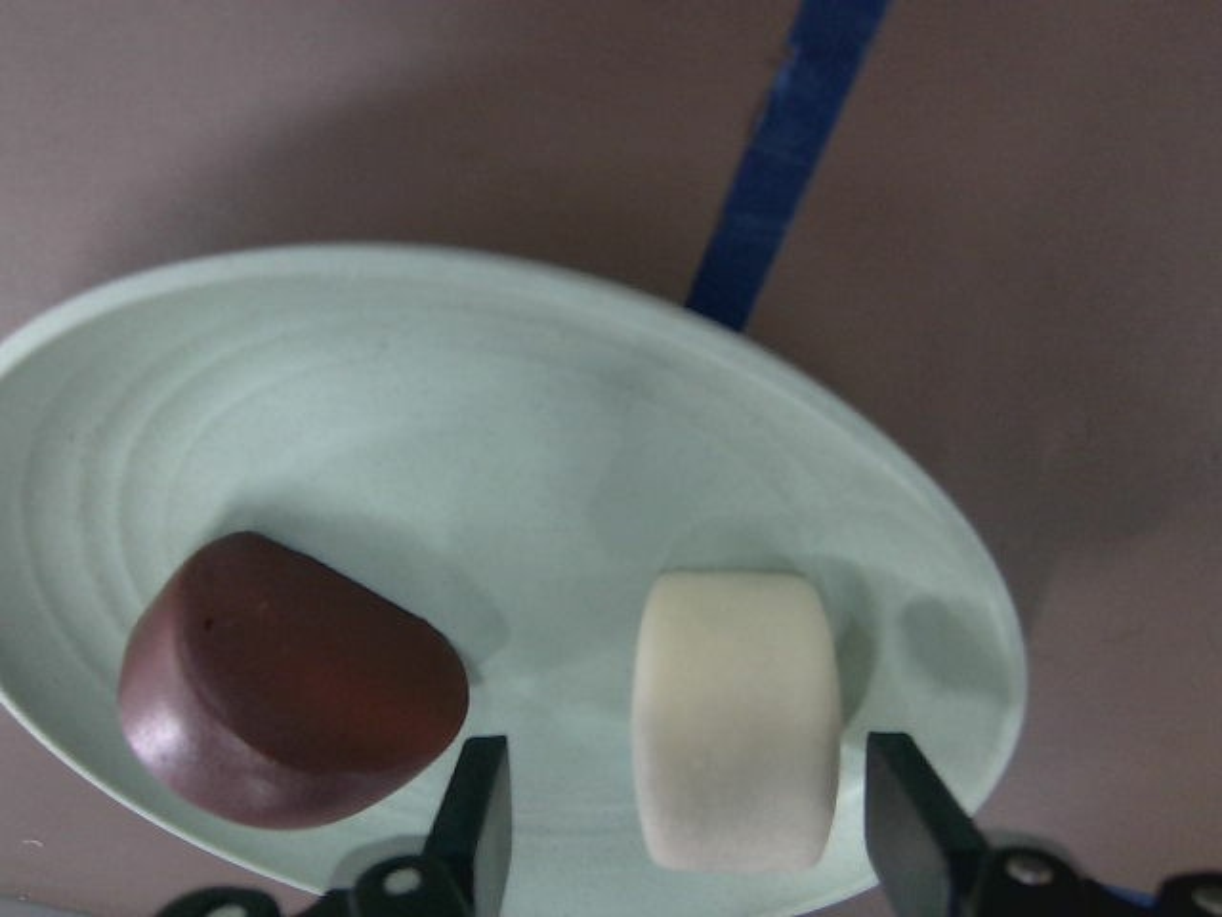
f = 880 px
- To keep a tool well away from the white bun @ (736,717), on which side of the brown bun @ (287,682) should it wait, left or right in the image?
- Left.
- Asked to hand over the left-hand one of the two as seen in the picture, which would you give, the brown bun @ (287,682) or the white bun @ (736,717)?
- The brown bun.
